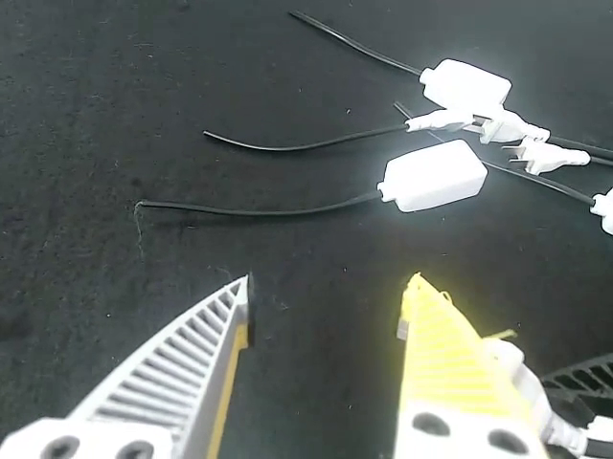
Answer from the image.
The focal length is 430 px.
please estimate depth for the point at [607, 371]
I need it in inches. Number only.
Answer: 4.4
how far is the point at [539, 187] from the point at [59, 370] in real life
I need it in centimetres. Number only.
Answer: 26.3
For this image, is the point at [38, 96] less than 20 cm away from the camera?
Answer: No.
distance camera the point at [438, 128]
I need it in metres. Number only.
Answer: 0.264
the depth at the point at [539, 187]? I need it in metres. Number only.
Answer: 0.253
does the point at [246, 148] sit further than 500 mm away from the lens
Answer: No.
